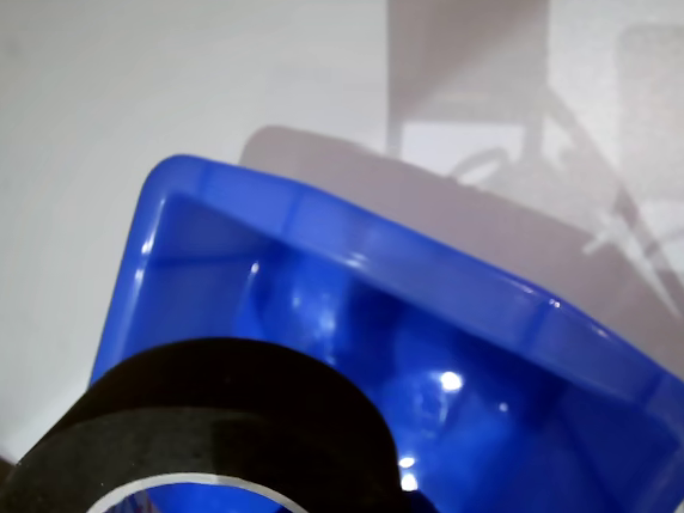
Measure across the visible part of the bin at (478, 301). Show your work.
Real size ≈ 12.9 cm
Edges: (126, 241), (676, 506)
Apparent size = √((676 − 126)² + (506 − 241)²) = 611 px
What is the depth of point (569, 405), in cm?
11.7
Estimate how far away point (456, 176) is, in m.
0.126
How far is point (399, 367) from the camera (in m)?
0.140
